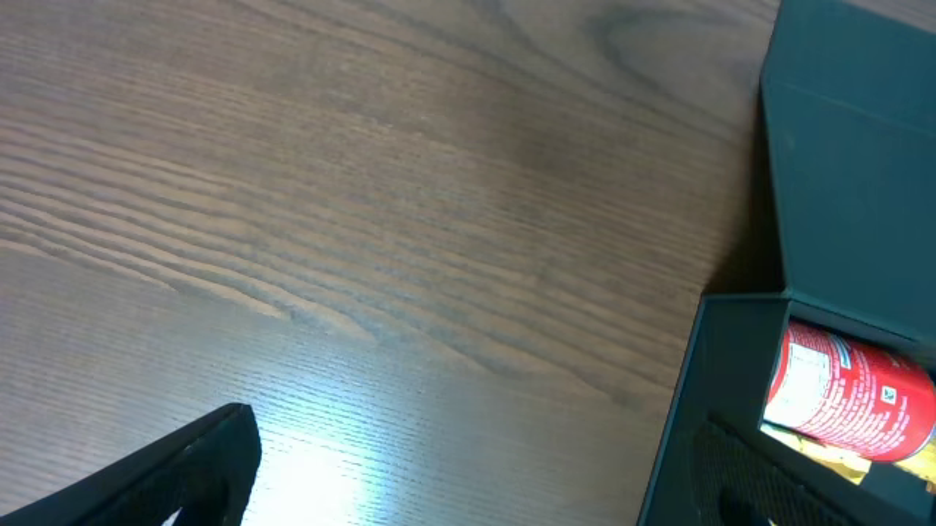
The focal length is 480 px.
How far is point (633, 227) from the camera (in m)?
0.328
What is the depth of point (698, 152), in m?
0.335
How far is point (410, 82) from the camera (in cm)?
32.6
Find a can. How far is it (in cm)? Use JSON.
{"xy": [853, 395], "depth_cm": 25.7}
